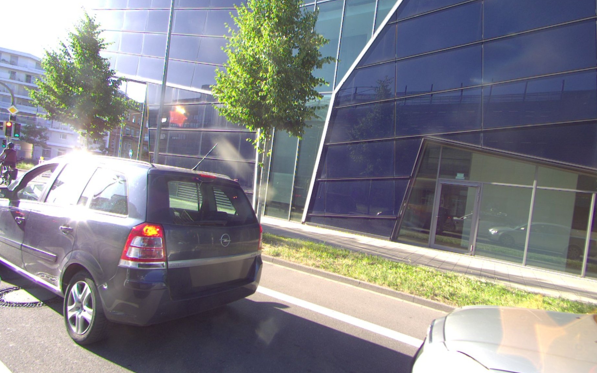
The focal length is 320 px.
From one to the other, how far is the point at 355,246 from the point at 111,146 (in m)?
84.8

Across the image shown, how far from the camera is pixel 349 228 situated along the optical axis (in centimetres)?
1197

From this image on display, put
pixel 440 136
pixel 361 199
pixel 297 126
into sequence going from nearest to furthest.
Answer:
pixel 297 126 < pixel 440 136 < pixel 361 199

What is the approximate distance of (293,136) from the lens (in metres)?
8.53

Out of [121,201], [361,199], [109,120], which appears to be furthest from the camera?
[109,120]

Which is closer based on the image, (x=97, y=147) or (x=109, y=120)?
(x=109, y=120)

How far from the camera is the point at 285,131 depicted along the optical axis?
8.02 metres

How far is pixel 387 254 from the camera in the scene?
880cm

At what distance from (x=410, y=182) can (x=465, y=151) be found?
1962 mm

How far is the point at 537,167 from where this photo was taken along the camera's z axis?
9389mm

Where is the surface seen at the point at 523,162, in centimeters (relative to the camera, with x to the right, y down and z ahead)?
(678, -70, 963)

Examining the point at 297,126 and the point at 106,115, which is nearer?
the point at 297,126

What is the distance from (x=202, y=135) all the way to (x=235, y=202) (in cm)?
1411

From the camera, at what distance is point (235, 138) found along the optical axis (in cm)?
1542

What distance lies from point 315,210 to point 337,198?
3.40 feet

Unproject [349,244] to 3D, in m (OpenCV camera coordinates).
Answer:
(1.54, 1.70, 9.61)

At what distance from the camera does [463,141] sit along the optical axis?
1017 centimetres

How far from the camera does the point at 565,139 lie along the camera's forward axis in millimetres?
8843

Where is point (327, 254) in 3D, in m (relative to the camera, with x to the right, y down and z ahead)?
(0.73, 1.63, 7.86)

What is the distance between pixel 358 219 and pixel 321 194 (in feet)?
5.90

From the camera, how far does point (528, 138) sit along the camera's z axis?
9315 mm

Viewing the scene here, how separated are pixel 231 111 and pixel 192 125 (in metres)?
9.85

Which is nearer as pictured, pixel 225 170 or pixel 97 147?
pixel 225 170
